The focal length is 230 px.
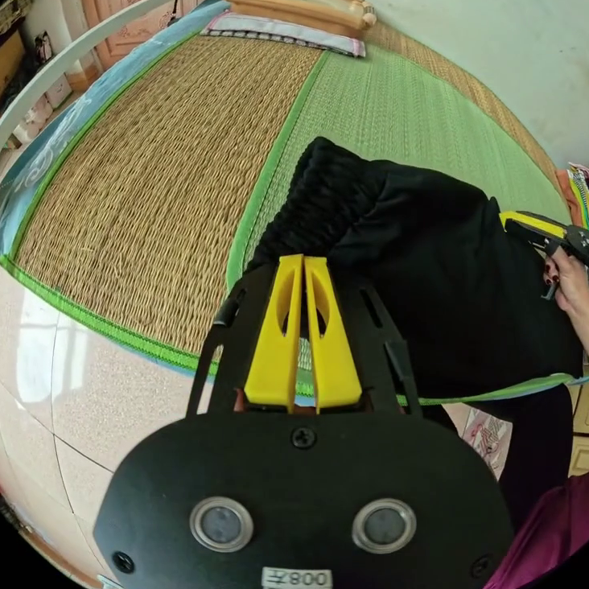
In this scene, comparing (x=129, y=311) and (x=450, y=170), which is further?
(x=450, y=170)

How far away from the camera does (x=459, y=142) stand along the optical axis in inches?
19.24

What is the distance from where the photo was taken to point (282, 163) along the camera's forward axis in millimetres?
357

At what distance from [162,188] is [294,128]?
0.278 metres

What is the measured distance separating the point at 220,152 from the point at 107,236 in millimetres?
239

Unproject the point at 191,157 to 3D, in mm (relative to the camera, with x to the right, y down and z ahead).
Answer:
(-183, -233, 324)

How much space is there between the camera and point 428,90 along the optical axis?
1.647 ft

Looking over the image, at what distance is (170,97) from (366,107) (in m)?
0.471

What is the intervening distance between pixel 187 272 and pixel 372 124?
51.6cm

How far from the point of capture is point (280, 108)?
37.7 centimetres

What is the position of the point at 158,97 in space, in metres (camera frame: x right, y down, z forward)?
(-0.306, -0.414, 0.318)

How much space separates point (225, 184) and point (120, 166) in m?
0.212

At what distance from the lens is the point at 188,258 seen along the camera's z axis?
30.9cm

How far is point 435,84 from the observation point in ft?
1.717

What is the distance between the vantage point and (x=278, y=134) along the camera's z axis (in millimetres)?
363

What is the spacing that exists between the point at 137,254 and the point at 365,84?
0.702m

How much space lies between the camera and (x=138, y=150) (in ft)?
0.994

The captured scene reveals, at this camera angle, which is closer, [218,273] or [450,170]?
[218,273]

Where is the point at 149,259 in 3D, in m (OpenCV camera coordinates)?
(-0.217, -0.047, 0.296)

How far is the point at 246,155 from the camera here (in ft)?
1.141
